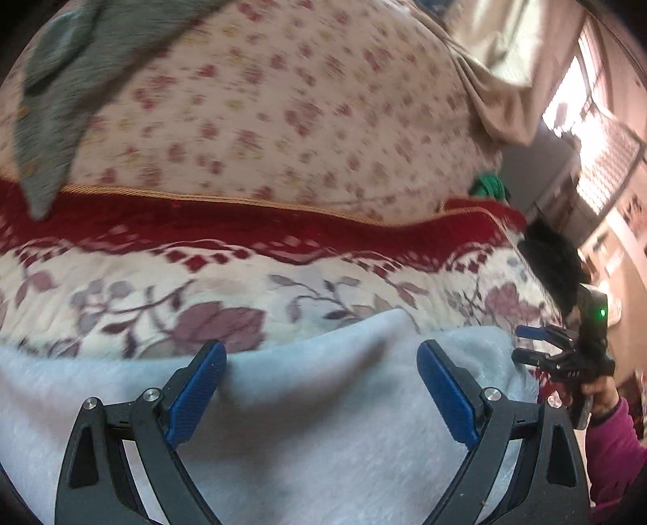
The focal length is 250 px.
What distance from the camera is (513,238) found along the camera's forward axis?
1.709 ft

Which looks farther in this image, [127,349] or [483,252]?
[483,252]

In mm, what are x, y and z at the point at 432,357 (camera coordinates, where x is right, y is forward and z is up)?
(49, 98, -38)

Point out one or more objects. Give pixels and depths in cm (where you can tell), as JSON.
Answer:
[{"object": "light grey pants", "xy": [316, 404]}, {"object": "floral blanket", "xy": [364, 291], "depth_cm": 32.7}, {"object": "magenta sleeve", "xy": [615, 456]}]

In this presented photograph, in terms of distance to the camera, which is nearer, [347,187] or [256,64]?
[256,64]

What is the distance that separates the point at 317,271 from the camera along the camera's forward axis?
0.33 m

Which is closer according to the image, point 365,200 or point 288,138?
point 288,138

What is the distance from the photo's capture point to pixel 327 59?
0.32 meters

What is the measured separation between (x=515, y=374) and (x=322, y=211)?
0.39m

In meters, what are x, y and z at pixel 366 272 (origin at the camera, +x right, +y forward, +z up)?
(0.067, 0.375, -0.001)

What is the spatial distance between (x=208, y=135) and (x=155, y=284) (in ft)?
0.75

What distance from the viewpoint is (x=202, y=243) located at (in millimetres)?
301

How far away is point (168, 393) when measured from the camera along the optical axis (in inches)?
2.69

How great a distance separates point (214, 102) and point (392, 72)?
0.36m

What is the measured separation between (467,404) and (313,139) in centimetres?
41.6

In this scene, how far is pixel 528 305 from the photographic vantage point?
1.270ft

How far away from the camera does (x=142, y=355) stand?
163mm

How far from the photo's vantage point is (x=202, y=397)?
0.08m
